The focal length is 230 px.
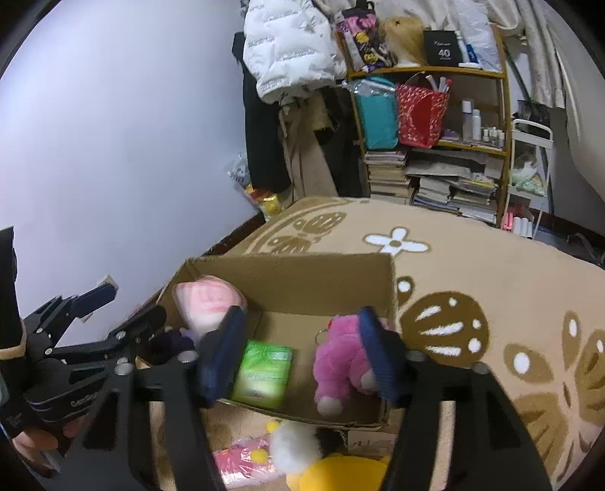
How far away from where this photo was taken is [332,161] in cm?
107.2

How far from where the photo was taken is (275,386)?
21.0 cm

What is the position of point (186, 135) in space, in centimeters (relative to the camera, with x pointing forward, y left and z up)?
(92.5, 55.7, 55.7)

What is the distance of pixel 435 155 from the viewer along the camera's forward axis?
876 mm

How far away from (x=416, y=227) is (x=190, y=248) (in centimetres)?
109.0

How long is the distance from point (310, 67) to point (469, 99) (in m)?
0.68

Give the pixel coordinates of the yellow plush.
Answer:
[340, 472]

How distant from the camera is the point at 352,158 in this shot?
1078 mm

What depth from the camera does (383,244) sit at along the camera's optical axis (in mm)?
375

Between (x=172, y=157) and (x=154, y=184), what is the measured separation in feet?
0.50

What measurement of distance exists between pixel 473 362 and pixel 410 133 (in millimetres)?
853

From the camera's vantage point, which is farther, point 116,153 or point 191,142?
point 191,142

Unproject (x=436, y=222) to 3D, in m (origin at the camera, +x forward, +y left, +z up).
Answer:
(0.390, -0.256, 0.053)

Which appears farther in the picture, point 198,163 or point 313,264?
point 198,163

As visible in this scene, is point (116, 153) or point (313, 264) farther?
point (116, 153)

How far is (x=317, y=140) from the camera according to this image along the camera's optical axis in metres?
1.00

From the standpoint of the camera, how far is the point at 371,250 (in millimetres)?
369

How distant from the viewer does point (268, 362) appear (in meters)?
0.23
